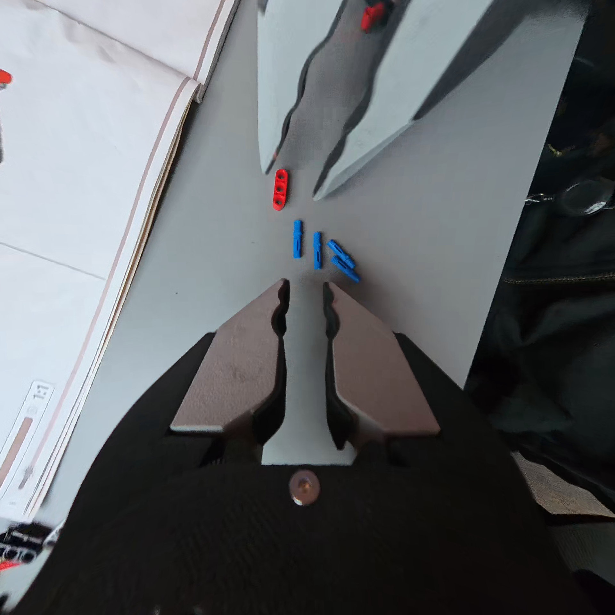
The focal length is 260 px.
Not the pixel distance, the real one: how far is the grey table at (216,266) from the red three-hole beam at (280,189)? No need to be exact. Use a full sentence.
A string stretched from the grey table at (216,266) to the red three-hole beam at (280,189) would measure 6 centimeters.

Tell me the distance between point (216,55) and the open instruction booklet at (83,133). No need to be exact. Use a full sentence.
Point (216,55) and the open instruction booklet at (83,133) are 9 centimeters apart.

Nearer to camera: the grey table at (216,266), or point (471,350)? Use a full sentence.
From the camera's viewpoint, the closer of the grey table at (216,266) and point (471,350) is the grey table at (216,266).

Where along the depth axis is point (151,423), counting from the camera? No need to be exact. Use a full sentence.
Point (151,423) has a depth from the camera of 6 centimeters.

